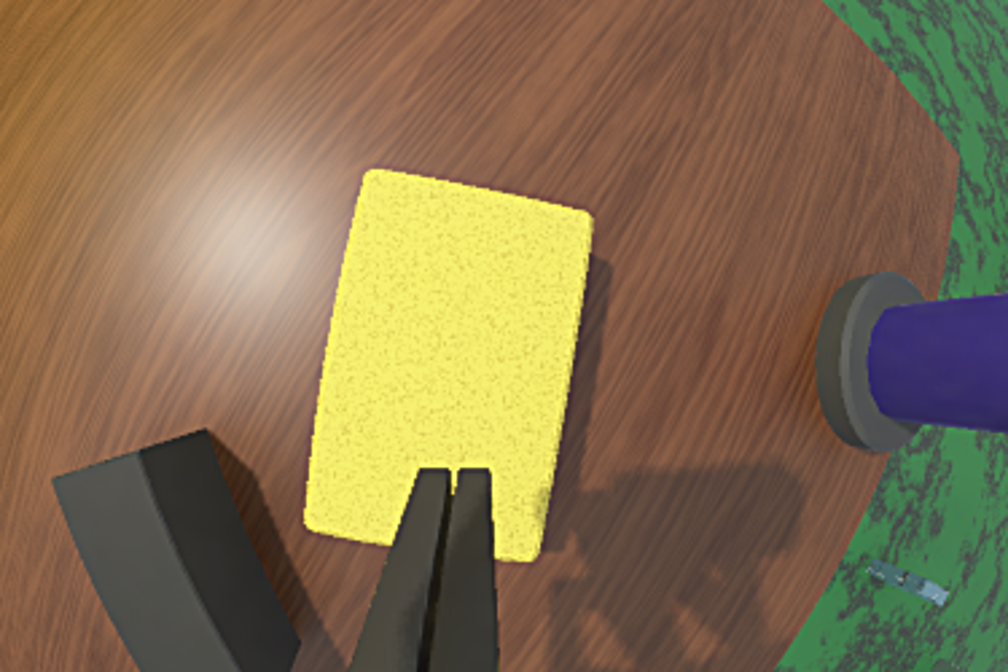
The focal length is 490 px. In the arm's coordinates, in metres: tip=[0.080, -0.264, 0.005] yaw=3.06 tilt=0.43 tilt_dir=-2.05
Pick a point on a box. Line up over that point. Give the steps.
Box: at (181, 576)
Where the gripper would land: (444, 435)
Error right in the image ~ -0.080 m
Error up in the image ~ -0.042 m
Image right, in the arm's axes = (cos(yaw), sin(yaw)) = (cos(3.06), sin(3.06)) = (-0.997, 0.082)
Image up, in the arm's axes = (-sin(yaw), cos(yaw)) = (-0.082, -0.997)
Move = error right * image right + error up * image up = -0.080 * (-0.997, 0.082) + (-0.042) * (-0.082, -0.997) = (0.083, 0.035) m
New position = tip + move = (0.080, -0.264) + (0.083, 0.035) = (0.163, -0.229) m
Distance to move = sqrt(0.083**2 + 0.035**2) = 0.090 m
Lined up already (within 0.02 m)? 0.090 >= 0.02, so no
